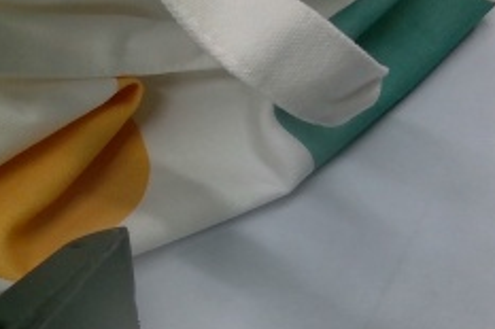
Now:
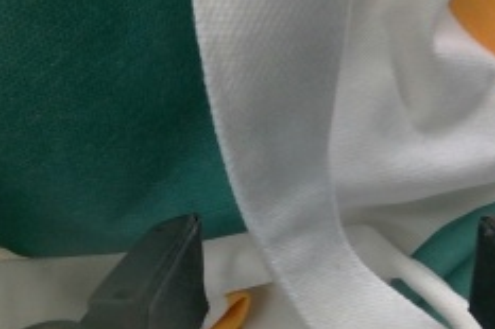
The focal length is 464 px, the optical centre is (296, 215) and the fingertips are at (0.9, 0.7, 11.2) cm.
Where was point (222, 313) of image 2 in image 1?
[112, 96]
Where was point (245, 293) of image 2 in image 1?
[138, 81]
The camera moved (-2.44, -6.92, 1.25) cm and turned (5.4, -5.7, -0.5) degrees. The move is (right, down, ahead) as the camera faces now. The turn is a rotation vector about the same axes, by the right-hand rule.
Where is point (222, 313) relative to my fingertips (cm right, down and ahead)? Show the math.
In image 1: (112, 96)
Lens distortion: small
Without the rotation = (112, 96) rotated by (-5.4, 5.7, 0.5) degrees = (167, 143)
Shift in y = 143 - 313 = -170 px
Pixels from centre = 143 - 215 = -72 px
Depth = (focal length · move down - pixels from centre · move ahead) / shift = (464 · (-6.92) - (-72) · 1.25) / (-170) = (-3210.88 - (-90)) / (-170) = -3120.88 / (-170) = 18.4 cm
Right of the camera = (x - centre x) · depth / focal length = (222 - 296) · 18.4 / 464 = -2.9 cm
Down from the camera = (y - centre y) · depth / focal length = (313 - 215) · 18.4 / 464 = 3.9 cm
Offset = (right, down, depth) - fingertips = (-2.9, 3.9, 18.4) - (0.9, 0.7, 11.2) = (-3.8, 3.2, 7.2) cm
Is that point where the fingertips would close? no
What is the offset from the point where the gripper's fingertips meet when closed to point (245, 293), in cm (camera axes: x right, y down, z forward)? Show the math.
In image 1: (138, 81)
Lens distortion: small
Without the rotation = (138, 81) rotated by (-5.4, 5.7, 0.5) degrees = (192, 129)
Shift in y = 129 - 293 = -164 px
Pixels from centre = 129 - 215 = -86 px
Depth = (focal length · move down - pixels from centre · move ahead) / shift = (464 · (-6.92) - (-86) · 1.25) / (-164) = (-3210.88 - (-107.5)) / (-164) = -3103.38 / (-164) = 18.9 cm
Right of the camera = (x - centre x) · depth / focal length = (245 - 296) · 18.9 / 464 = -2.1 cm
Down from the camera = (y - centre y) · depth / focal length = (293 - 215) · 18.9 / 464 = 3.2 cm
Offset = (right, down, depth) - fingertips = (-2.1, 3.2, 18.9) - (0.9, 0.7, 11.2) = (-3.0, 2.5, 7.7) cm
Is that point where the fingertips would close? no
